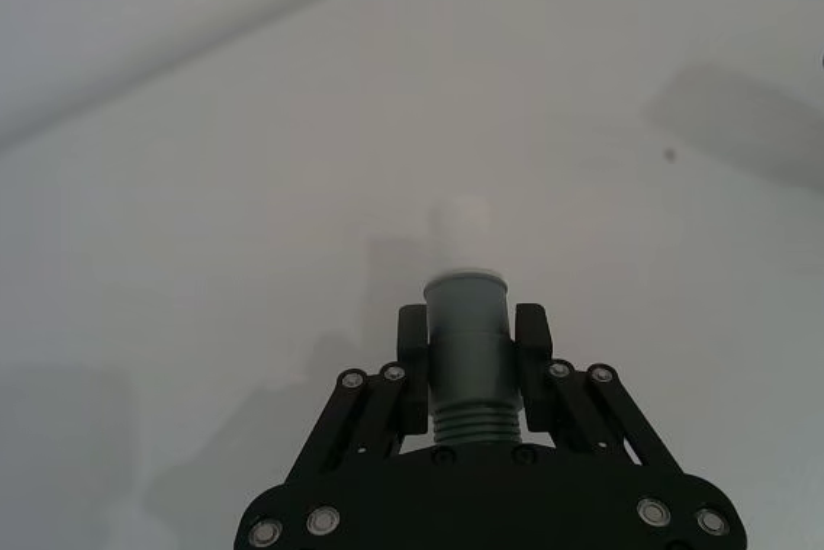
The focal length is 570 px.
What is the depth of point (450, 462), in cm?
11.1
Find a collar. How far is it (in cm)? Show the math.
Pixel: (467, 308)
Edges: (429, 359), (510, 354)
Size in pixels = sqrt((510 - 429)^2 + (359 - 354)^2) = 81 px
Real size ≈ 2.3 cm
Distance from the camera = focal length * real size / size in pixels = 570 * 2.3 / 81 = 16.2 cm
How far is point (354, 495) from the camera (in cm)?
10.3
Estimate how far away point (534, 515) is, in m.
0.098
